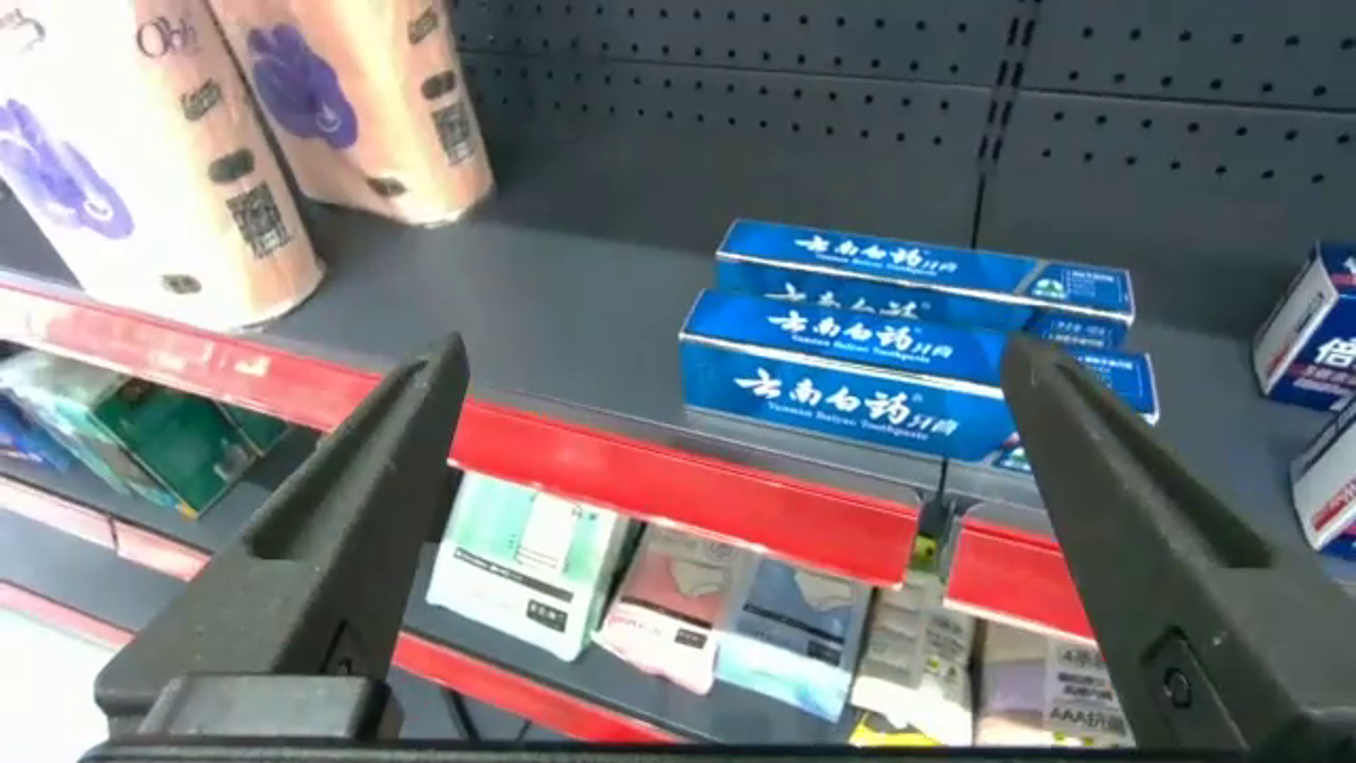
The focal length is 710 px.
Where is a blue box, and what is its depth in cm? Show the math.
Position in the image: (897, 278)
Endpoints: (718, 256), (1132, 312)
Apparent span = sqrt((1132 - 718)**2 + (312 - 256)**2) = 418 px
Actual span ~ 17.4 cm
Depth = focal length * actual span / apparent span = 710 * 17.4 / 418 = 29.6 cm
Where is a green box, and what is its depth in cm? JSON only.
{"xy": [149, 433], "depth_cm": 74.2}
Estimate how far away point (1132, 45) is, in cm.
39.5
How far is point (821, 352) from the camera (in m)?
0.275
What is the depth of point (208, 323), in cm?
40.3
